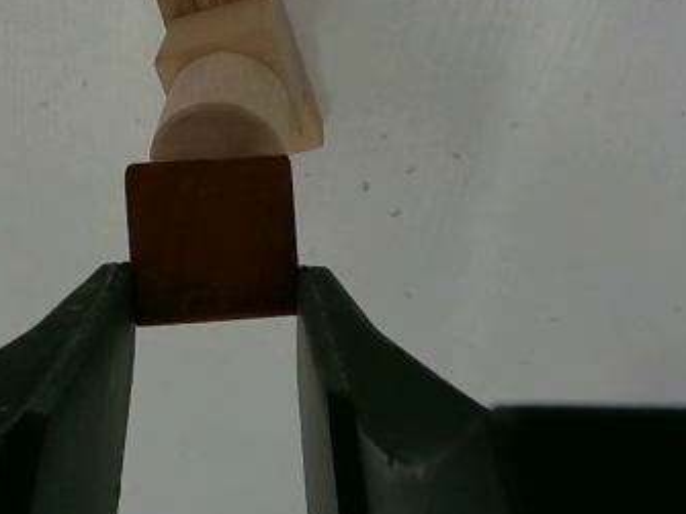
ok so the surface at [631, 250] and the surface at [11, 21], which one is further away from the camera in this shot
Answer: surface at [631, 250]
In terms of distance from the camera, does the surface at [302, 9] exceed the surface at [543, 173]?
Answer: no
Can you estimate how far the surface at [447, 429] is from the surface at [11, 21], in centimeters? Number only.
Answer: 22.2
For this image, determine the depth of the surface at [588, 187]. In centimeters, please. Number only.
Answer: 28.9
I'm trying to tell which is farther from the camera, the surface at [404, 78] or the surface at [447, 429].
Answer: surface at [404, 78]
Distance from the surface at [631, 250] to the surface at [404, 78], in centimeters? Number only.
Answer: 11.1
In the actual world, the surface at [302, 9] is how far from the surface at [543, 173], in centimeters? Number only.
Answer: 10.3
